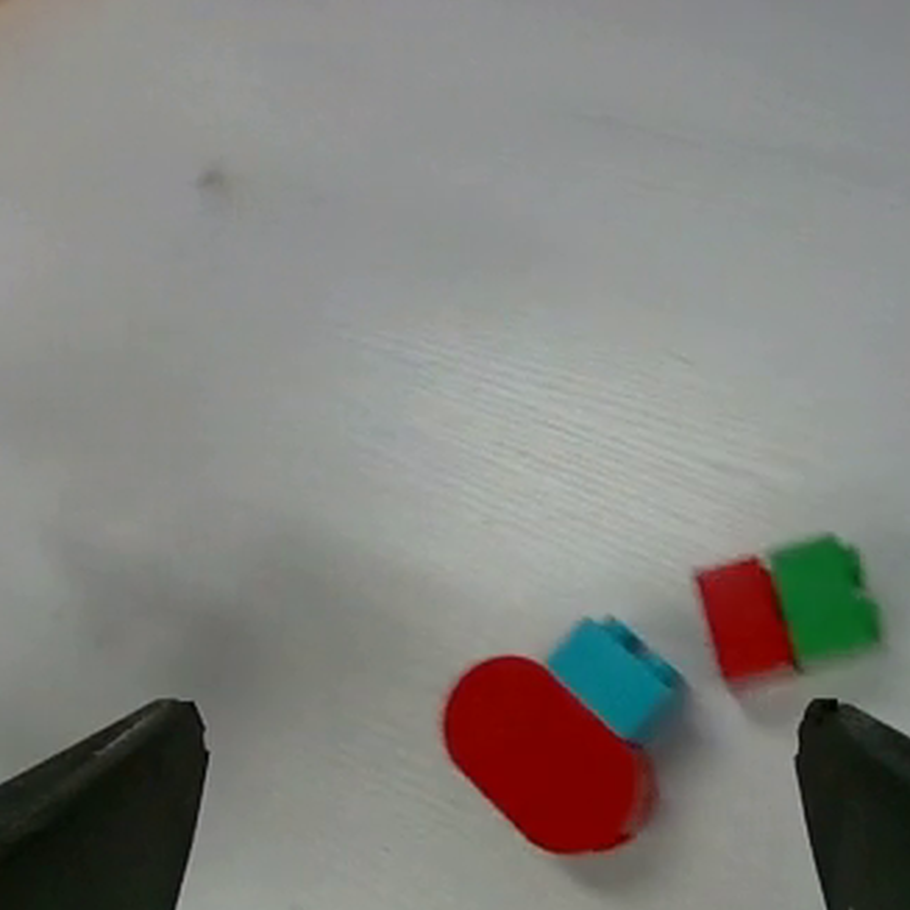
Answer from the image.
1. Suppose the green brick near 827,610 and the red half-round swapped positions. From the camera's view, which side of the green brick near 827,610 would the red half-round sit on, left or right?
Right
2. Approaching the green brick near 827,610 to sweep it over to the red half-round: come at it from the right or left, in camera terms?
Right
